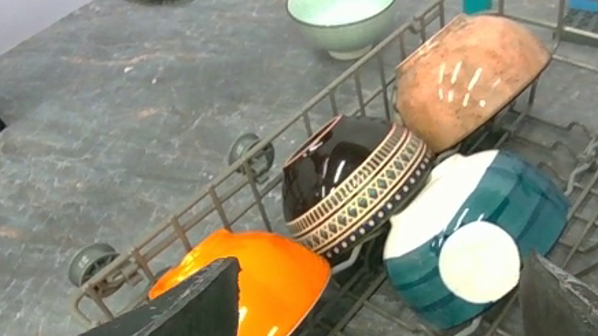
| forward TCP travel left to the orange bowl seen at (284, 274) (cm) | 8.7 |
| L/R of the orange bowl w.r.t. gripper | left |
